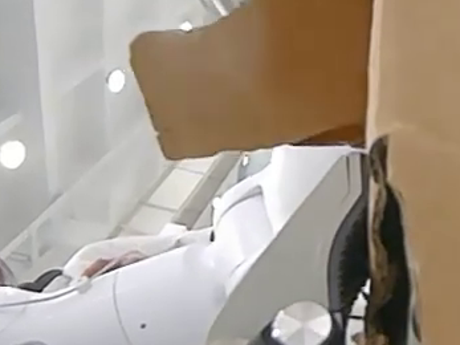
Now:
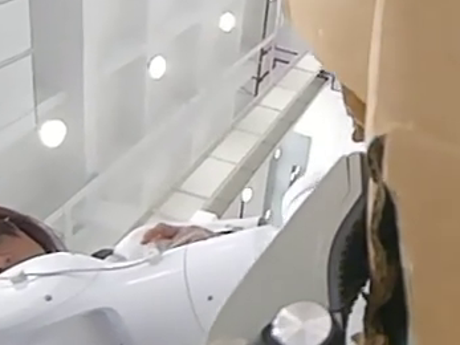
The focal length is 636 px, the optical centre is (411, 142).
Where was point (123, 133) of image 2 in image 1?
[85, 151]
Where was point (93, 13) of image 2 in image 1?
[46, 31]
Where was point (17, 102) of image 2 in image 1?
out of view
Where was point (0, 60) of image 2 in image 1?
out of view
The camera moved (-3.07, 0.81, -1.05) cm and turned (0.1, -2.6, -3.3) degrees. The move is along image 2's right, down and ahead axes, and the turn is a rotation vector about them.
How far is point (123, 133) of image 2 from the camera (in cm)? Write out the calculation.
Same point in image 1: (85, 151)
Lens distortion: too large to triangulate
Depth ≈ 551.8 cm
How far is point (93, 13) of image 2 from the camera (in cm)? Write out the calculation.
Same point in image 1: (46, 31)
Lens distortion: too large to triangulate
Depth ≈ 476.5 cm
